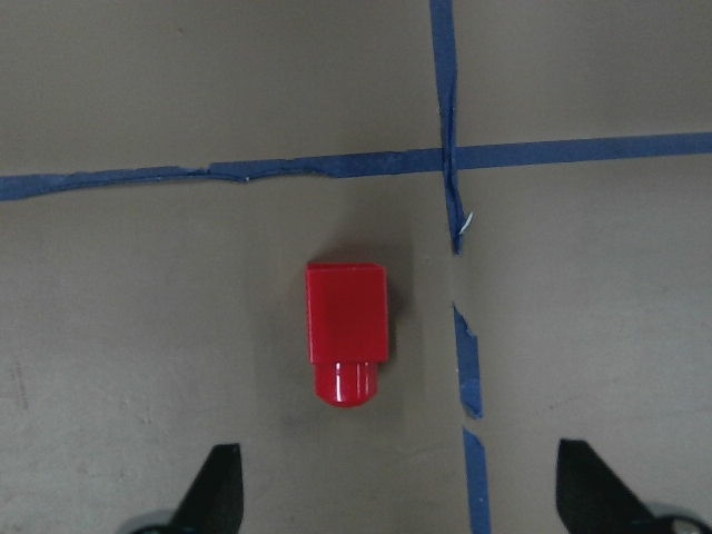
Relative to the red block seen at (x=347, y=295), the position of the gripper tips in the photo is lower.
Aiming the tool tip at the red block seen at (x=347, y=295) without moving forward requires 0.016 metres left and 0.042 metres up.
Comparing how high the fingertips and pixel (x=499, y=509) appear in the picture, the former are higher.
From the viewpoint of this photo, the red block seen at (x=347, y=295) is 0.200 metres away.
